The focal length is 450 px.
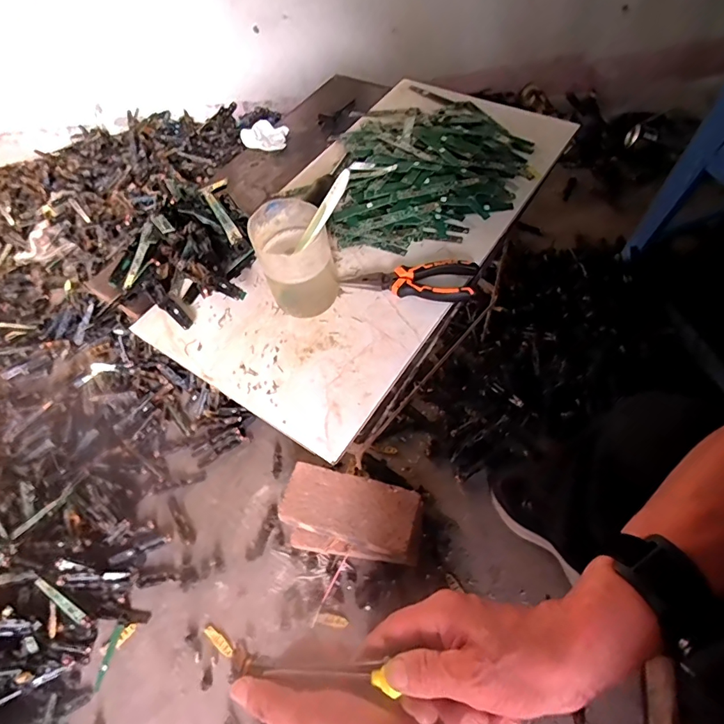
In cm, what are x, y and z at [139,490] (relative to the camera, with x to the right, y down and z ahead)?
(-42.1, 24.3, 85.5)

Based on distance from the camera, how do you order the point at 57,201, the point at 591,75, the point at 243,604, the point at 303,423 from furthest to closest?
the point at 57,201 > the point at 591,75 > the point at 243,604 > the point at 303,423

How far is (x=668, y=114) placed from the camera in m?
0.991

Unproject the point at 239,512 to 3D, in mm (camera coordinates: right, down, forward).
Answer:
(-225, 276, 829)

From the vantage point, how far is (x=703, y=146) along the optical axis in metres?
0.633

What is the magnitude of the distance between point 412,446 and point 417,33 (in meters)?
1.023

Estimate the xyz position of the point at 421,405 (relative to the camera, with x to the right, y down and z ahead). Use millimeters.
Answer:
(120, 87, 909)

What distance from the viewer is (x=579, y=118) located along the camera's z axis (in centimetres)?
116.1

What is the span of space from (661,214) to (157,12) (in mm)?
1241

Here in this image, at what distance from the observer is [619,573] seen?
10.47 inches

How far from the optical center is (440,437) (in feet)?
2.808

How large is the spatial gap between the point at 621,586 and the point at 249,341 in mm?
390

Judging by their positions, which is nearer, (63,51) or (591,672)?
(591,672)

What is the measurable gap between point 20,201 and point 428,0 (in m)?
1.192

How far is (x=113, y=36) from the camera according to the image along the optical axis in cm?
115.4

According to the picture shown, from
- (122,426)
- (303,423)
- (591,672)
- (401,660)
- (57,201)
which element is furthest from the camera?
(57,201)

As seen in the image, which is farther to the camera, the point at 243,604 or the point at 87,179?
the point at 87,179

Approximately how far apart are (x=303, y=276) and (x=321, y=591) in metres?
0.548

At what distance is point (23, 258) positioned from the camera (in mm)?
1186

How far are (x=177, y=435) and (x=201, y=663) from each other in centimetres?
40.2

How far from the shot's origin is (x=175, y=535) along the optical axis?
0.815 m

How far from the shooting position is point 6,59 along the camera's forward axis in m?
1.197

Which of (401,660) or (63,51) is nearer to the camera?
(401,660)
